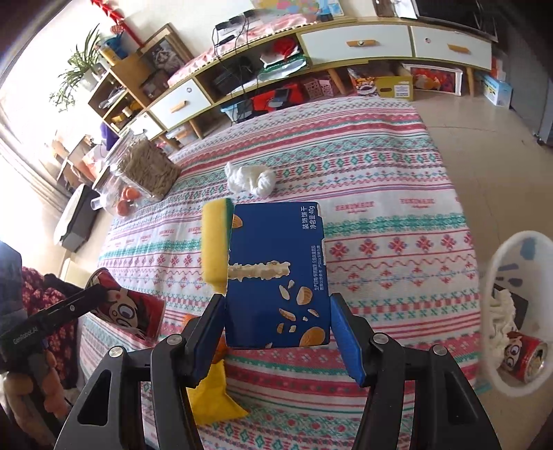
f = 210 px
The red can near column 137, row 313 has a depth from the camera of 156 millimetres.
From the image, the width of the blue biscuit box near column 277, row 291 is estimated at 53 millimetres.
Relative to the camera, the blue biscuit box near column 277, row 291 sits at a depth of 109 millimetres.
